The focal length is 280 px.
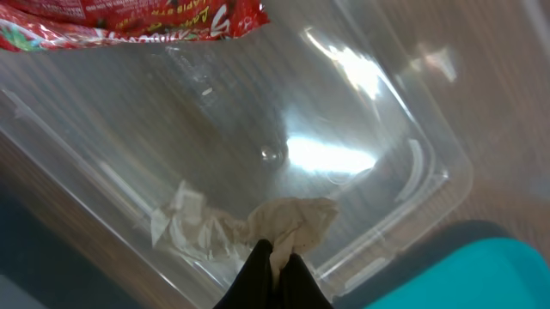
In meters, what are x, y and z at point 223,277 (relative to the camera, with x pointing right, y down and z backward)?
(-0.035, 0.081, -0.185)

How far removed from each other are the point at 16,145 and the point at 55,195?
0.03 meters

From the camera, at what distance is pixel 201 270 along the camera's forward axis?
0.601 feet

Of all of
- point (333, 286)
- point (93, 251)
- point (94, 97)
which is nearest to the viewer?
point (94, 97)

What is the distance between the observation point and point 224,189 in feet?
0.57

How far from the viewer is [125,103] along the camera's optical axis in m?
0.16

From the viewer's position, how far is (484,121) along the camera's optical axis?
17.8 centimetres

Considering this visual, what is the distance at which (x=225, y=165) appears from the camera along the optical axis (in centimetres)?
16.9

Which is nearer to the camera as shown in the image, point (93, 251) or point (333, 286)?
point (93, 251)

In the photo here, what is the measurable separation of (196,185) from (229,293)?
117 mm

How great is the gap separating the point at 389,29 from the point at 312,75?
5.1cm

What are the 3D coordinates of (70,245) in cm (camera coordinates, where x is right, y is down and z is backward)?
(-12.8, 5.6, -17.2)

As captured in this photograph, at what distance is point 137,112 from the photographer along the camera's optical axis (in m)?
0.16

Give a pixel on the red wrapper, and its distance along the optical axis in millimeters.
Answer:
(147,17), 126 millimeters

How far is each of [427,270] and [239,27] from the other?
20.3 centimetres

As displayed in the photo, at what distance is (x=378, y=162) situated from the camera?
0.584ft

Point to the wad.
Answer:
(249,227)

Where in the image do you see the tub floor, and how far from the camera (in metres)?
(345, 112), 0.168 metres

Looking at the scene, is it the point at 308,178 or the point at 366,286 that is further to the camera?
the point at 366,286

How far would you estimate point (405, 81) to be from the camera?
6.56 inches
